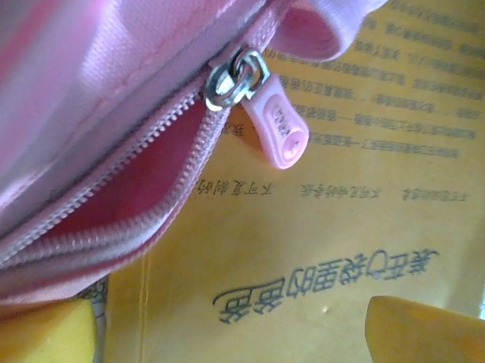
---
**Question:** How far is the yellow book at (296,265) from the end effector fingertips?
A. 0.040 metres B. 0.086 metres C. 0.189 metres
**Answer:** A.

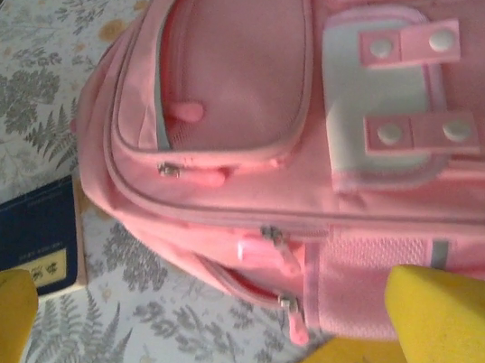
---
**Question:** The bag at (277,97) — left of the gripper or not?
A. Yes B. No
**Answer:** B.

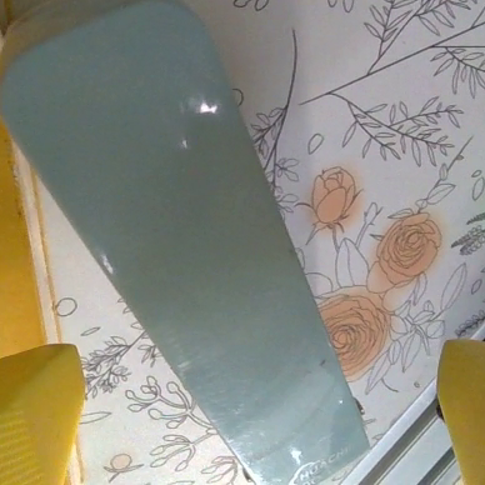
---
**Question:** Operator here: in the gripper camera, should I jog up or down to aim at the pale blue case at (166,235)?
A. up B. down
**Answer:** A.

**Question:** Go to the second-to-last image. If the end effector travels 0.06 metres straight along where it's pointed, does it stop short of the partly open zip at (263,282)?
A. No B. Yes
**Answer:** B.

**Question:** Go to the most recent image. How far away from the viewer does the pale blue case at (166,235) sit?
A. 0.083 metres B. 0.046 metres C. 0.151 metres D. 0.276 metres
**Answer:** A.

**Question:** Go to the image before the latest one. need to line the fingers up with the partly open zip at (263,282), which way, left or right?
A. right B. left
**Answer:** A.

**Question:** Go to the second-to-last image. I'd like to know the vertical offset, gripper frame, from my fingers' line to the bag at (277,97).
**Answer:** Up by 0.008 metres.

